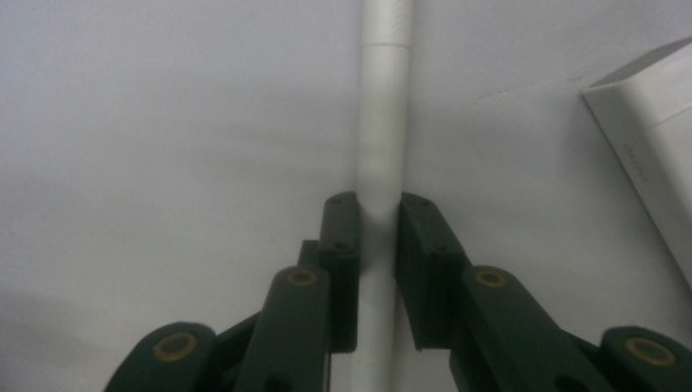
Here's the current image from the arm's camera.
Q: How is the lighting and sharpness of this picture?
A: Dim and slightly blurry
Q: Tell me how far it is between the white pen at column 384, row 98 and the point at column 510, row 169. A rough figure will do. Spell it out.
A: Two inches
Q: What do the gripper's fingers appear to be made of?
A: They look like dark plastic, with brass-coloured metal rings at the joints.
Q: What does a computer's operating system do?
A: It manages the computer's hardware and lets other programs run on it.
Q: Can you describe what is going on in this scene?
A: A dark two-fingered gripper has its jaws on either side of a slim white rod that looks like a pen or stylus. The rod lies over a plain pale surface. Part of a white box shows at the right edge.
